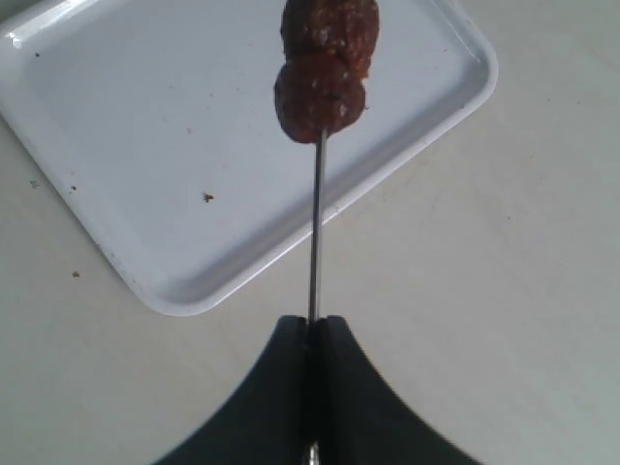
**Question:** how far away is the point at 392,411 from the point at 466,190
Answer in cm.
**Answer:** 25.0

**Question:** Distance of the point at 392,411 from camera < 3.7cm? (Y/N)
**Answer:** N

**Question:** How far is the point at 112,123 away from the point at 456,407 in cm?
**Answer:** 25.5

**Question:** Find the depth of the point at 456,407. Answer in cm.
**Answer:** 28.9

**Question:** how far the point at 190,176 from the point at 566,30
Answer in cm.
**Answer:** 26.6

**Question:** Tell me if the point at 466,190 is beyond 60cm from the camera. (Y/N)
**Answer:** N

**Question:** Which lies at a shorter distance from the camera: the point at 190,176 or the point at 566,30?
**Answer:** point at 190,176

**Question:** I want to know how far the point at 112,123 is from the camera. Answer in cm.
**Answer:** 28.4

